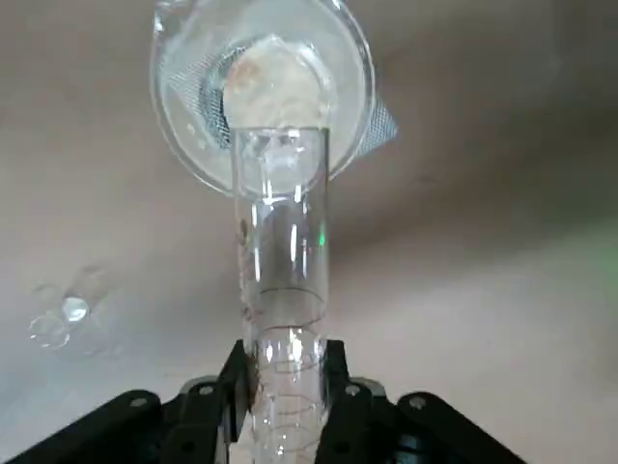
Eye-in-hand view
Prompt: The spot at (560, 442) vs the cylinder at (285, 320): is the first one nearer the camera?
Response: No.

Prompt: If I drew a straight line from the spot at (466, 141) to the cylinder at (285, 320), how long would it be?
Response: Close to 36.5 cm.

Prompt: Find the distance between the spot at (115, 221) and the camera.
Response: Estimated at 40.9 cm.

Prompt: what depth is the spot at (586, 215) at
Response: Depth: 45.1 cm.

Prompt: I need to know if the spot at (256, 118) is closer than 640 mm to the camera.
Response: Yes.

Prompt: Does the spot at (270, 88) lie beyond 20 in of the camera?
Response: No.

